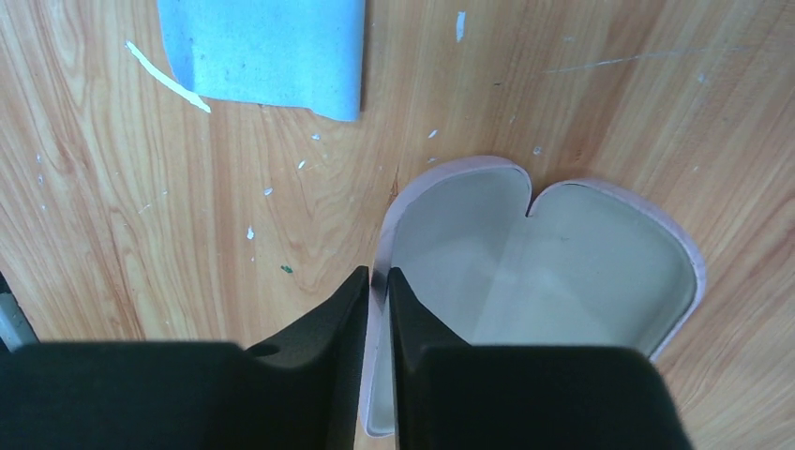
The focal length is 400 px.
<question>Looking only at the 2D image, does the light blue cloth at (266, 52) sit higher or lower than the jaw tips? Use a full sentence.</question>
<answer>The light blue cloth at (266, 52) is higher in the 2D image.</answer>
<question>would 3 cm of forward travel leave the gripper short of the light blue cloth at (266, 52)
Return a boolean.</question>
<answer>true</answer>
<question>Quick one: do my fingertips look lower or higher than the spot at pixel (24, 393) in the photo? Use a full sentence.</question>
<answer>In the photo, the fingertips appear higher than the spot at pixel (24, 393).</answer>
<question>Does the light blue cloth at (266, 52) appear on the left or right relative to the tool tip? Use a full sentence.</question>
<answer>To reach the light blue cloth at (266, 52), the hand has to go left.</answer>
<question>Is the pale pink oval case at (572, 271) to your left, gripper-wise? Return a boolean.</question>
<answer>false</answer>
